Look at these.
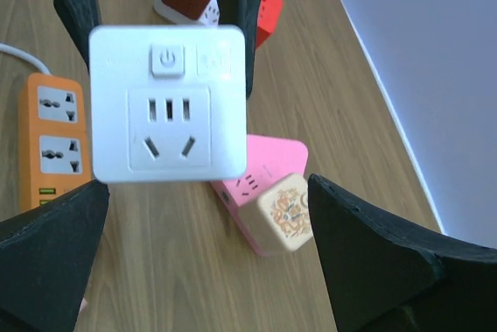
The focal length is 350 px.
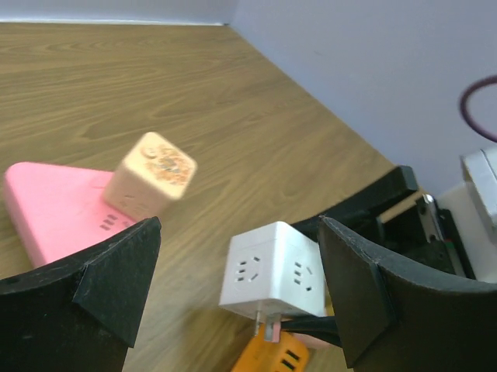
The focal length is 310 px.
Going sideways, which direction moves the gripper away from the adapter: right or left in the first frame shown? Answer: right
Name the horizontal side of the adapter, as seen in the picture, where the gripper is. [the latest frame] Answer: right
